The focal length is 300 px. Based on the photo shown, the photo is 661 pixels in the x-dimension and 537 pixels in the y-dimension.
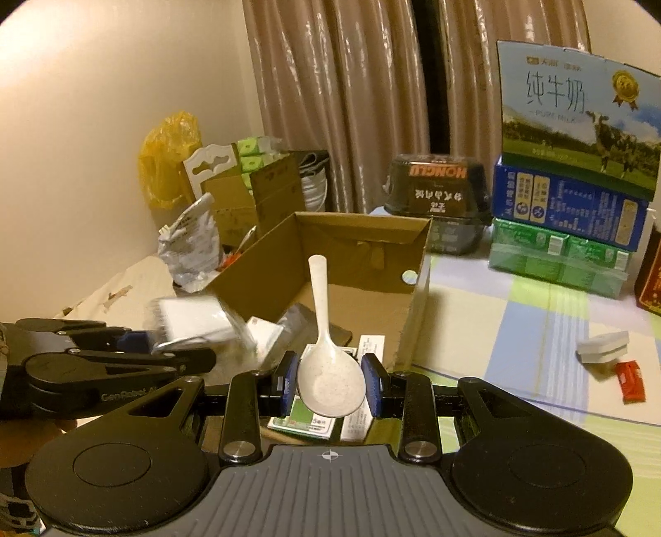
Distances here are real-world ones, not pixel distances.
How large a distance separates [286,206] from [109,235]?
0.930m

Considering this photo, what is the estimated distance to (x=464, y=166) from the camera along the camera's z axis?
457 millimetres

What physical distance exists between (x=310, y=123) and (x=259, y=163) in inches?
20.58

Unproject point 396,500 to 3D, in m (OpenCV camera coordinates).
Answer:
(0.012, 0.037, 0.043)

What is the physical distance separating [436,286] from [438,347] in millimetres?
137

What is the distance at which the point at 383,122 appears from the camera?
1.431 m

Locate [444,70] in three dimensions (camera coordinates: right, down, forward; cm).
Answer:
(54.5, -102.4, 113.3)

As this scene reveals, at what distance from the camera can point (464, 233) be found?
1.684 ft

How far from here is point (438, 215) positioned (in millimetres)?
504

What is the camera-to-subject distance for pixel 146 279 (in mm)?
1263

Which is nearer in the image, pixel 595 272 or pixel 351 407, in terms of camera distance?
pixel 351 407

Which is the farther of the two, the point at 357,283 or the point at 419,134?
the point at 419,134

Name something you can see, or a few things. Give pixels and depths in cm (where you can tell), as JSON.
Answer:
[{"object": "orange packet", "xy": [630, 379]}, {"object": "white rice spoon", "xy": [326, 359], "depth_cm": 13.9}, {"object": "checked cloth", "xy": [516, 313], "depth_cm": 40.3}]

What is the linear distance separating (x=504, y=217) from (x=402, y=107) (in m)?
1.173

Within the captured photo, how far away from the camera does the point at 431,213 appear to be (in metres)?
0.508

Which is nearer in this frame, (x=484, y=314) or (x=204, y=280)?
(x=484, y=314)

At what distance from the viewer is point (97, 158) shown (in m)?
1.083

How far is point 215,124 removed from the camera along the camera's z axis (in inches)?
63.04
